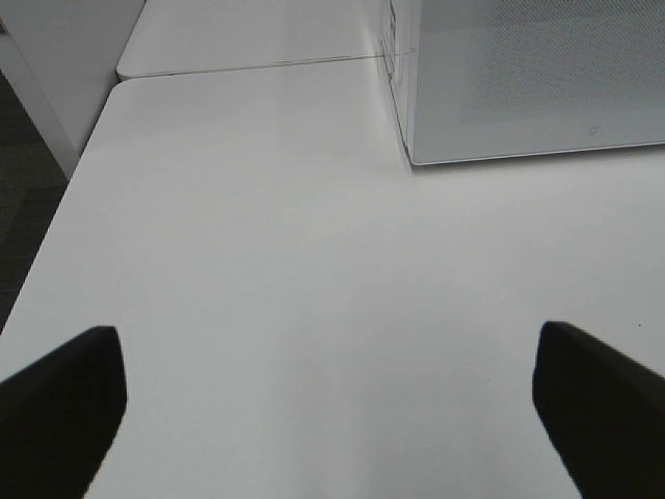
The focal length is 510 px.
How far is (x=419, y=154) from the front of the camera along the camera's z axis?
50.7 centimetres

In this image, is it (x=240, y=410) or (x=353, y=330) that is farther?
(x=353, y=330)

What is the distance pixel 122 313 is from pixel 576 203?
420 millimetres

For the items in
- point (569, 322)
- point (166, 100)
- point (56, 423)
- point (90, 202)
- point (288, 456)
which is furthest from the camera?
point (166, 100)

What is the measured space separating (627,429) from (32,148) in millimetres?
1920

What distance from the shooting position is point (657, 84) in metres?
0.457

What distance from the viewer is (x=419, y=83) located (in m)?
0.450

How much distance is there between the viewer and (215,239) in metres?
0.491

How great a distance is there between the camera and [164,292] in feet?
1.484

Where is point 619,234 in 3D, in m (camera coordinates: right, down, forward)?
(0.253, 0.007, 0.452)

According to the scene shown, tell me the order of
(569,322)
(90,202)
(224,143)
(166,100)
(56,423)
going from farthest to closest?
1. (166,100)
2. (224,143)
3. (90,202)
4. (569,322)
5. (56,423)

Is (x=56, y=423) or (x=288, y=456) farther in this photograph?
(x=288, y=456)

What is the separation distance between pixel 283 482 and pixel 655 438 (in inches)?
11.77

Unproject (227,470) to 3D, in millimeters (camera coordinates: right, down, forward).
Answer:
(-69, 163, 346)

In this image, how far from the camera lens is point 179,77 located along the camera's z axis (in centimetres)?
69.9

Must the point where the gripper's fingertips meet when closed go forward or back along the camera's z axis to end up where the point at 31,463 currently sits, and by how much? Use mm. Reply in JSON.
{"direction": "back", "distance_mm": 35}

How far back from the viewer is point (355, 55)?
27.51 inches

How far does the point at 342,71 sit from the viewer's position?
67.5 cm

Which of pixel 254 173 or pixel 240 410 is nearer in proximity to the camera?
pixel 240 410

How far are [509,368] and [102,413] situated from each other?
0.329 meters

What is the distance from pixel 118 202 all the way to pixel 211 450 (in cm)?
29.2

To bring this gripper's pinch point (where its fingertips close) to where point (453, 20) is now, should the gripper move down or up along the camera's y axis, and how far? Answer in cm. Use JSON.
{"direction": "up", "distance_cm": 19.4}

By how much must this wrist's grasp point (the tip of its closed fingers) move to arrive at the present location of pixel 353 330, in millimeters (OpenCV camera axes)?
(19, 51, 289)

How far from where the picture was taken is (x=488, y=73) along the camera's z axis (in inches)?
17.47

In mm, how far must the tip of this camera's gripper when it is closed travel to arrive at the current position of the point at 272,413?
272

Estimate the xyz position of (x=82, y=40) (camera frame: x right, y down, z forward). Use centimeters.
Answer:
(-30.9, -23.3, 64.5)

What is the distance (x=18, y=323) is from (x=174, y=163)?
222mm
